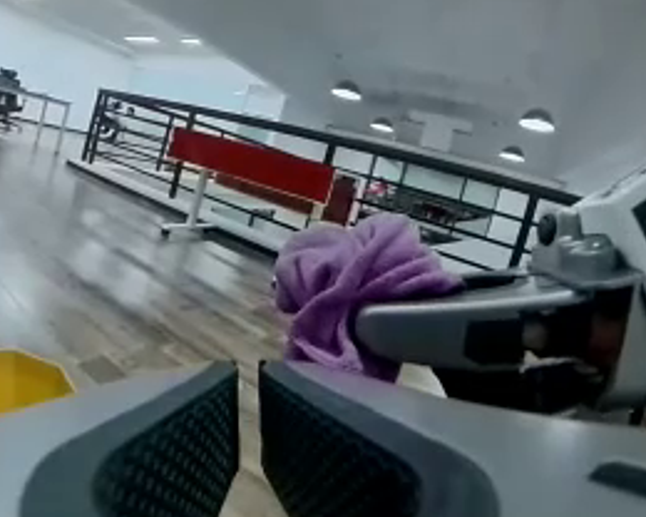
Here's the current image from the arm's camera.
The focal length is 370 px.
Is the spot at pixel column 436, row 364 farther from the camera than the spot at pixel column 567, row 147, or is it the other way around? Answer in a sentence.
The spot at pixel column 567, row 147 is deeper.

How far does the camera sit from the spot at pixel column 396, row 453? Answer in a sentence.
The depth is 6.7 centimetres.

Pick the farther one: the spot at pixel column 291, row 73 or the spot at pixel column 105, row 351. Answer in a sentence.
The spot at pixel column 291, row 73 is farther.

